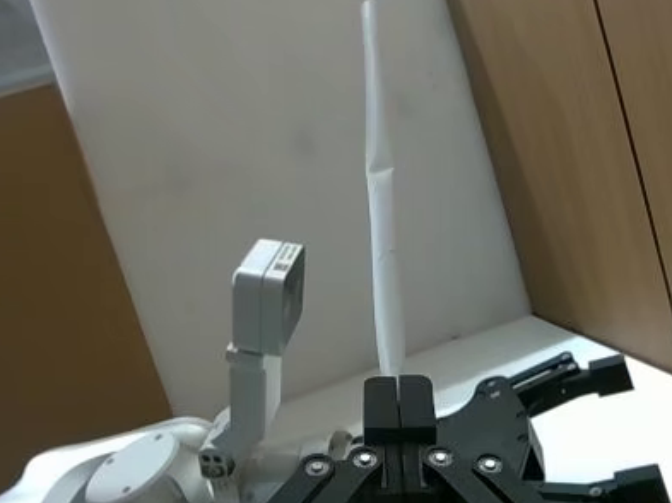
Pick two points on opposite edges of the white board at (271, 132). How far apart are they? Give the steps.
True size ≈ 52.8 cm
Opposite edges: (94, 181), (465, 80)
Size in pixels = √((465 - 94)² + (181 - 80)²) = 385 px
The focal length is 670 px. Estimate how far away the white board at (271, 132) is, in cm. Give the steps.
Distance from the camera = focal length × true size / size in pixels = 670 × 52.8 / 385 = 91.9 cm
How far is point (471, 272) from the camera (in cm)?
100.0
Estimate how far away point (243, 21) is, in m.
0.89
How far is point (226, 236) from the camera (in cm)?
90.8
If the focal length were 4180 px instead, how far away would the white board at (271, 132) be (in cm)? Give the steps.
Distance from the camera = focal length × true size / size in pixels = 4180 × 52.8 / 385 = 573.3 cm
